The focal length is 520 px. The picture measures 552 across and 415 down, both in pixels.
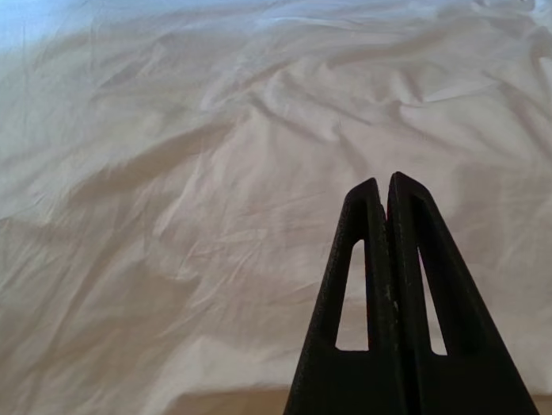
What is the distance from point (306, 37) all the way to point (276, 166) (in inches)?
7.64

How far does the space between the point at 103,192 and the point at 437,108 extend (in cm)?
24.9

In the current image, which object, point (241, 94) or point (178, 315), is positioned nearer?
point (178, 315)

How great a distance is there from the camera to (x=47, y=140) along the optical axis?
401 mm

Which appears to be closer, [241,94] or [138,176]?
[138,176]

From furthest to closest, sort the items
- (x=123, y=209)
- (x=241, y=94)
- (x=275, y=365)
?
(x=241, y=94) > (x=123, y=209) > (x=275, y=365)

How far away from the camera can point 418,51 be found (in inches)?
18.55

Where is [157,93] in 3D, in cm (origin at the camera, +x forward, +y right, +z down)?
(42.8, -9.3, -9.1)

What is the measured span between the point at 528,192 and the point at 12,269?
0.35 meters

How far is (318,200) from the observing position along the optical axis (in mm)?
341

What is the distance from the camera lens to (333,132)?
36.7 cm

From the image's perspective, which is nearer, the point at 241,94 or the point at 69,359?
the point at 69,359

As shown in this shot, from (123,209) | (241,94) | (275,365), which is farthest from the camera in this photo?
(241,94)

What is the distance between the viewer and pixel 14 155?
400 millimetres

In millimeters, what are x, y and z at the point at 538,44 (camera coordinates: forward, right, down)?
(442, 238, -148)

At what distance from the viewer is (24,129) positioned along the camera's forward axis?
41.3 centimetres

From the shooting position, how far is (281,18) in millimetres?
538

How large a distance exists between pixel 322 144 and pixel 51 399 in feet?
0.82

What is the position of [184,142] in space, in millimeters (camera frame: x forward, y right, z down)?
(381, -64, -47)

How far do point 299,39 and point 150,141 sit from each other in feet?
0.63

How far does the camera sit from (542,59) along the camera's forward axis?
1.352ft

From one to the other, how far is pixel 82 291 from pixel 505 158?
298mm

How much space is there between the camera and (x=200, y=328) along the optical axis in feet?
1.17
